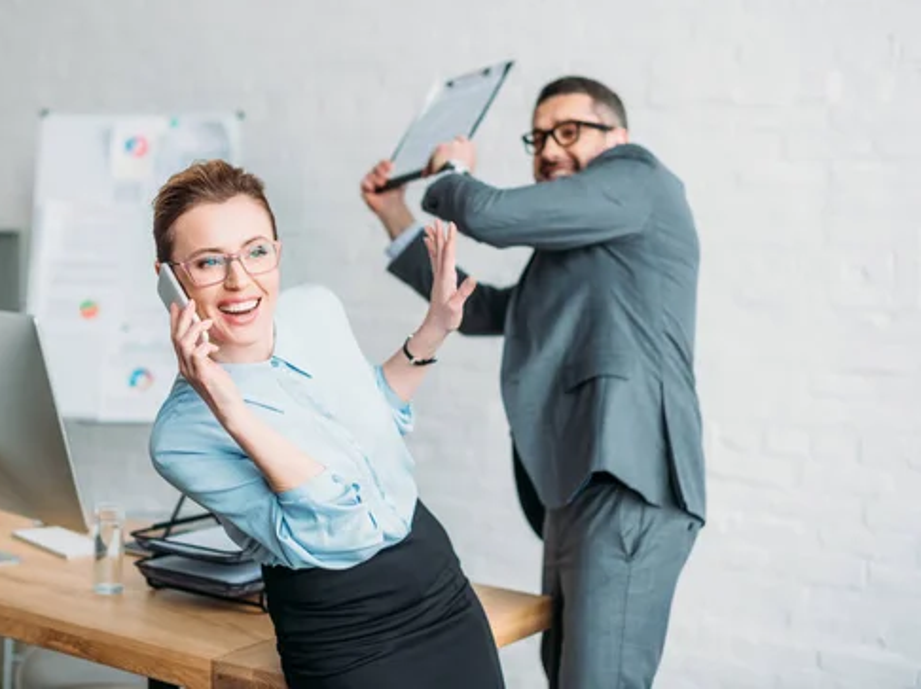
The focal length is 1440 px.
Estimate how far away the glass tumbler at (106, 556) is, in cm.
245.9
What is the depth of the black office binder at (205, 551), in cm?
229.5
